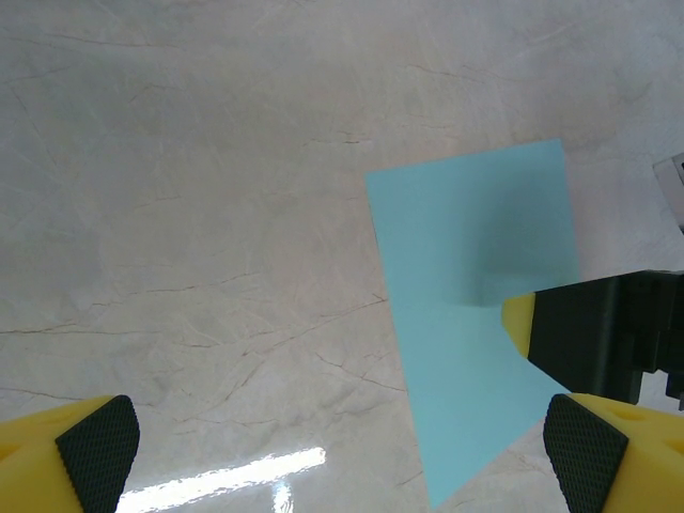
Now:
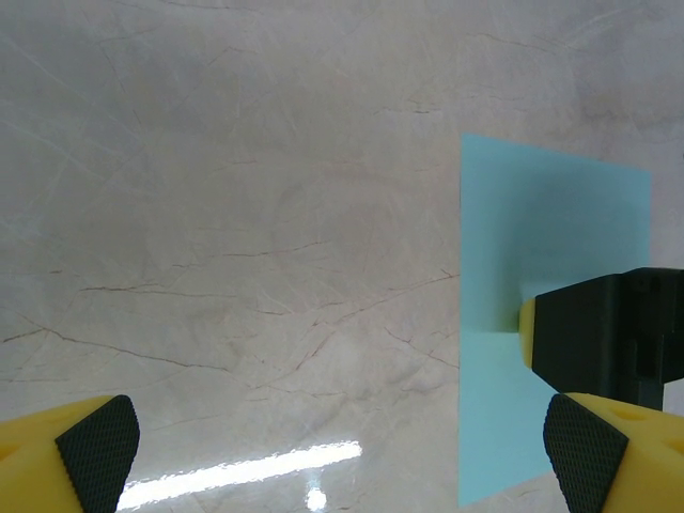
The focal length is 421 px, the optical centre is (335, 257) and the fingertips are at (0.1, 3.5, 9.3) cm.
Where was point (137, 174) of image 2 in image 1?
[52, 214]
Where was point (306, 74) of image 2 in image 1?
[232, 108]
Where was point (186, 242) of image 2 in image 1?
[107, 280]
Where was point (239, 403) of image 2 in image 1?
[166, 437]
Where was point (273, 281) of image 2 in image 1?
[199, 314]
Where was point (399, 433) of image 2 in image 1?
[332, 455]
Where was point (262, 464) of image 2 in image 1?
[199, 485]
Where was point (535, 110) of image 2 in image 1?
[466, 137]
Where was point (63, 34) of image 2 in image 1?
out of view
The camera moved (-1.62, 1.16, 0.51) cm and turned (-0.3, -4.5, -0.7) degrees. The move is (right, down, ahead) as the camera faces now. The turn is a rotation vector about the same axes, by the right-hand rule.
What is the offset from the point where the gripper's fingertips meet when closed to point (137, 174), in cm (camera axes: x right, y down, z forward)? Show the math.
Same point in image 1: (52, 214)
Lens distortion: small
Without the rotation = (52, 214) rotated by (0.3, 4.5, 0.7) degrees = (98, 211)
Parallax in x = 98 - 137 = -39 px
Pixels from centre = 98 - 335 = -237 px
Depth = (focal length × move right - pixels from centre × move ahead) / parallax = (421 × (-1.62) - (-237) × 0.51) / (-39) = (-682.02 - (-120.87)) / (-39) = -561.15 / (-39) = 14.4 cm
Right of the camera = (x - centre x) × depth / focal length = (137 - 335) × 14.4 / 421 = -6.8 cm
Down from the camera = (y - centre y) × depth / focal length = (174 - 257) × 14.4 / 421 = -2.8 cm
Offset = (right, down, depth) - fingertips = (-6.8, -2.8, 14.4) - (0.1, 3.5, 9.3) = (-6.9, -6.3, 5.1) cm
Is that point where the fingertips would close? no
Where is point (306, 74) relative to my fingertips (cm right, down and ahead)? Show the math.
Same point in image 1: (232, 108)
Lens distortion: small
Without the rotation = (232, 108) rotated by (0.3, 4.5, 0.7) degrees = (268, 107)
Parallax in x = 268 - 306 = -38 px
Pixels from centre = 268 - 335 = -67 px
Depth = (focal length × move right - pixels from centre × move ahead) / parallax = (421 × (-1.62) - (-67) × 0.51) / (-38) = (-682.02 - (-34.17)) / (-38) = -647.85 / (-38) = 17.0 cm
Right of the camera = (x - centre x) × depth / focal length = (306 - 335) × 17.0 / 421 = -1.2 cm
Down from the camera = (y - centre y) × depth / focal length = (74 - 257) × 17.0 / 421 = -7.4 cm
Offset = (right, down, depth) - fingertips = (-1.2, -7.4, 17.0) - (0.1, 3.5, 9.3) = (-1.3, -10.9, 7.7) cm
Is that point where the fingertips would close? no
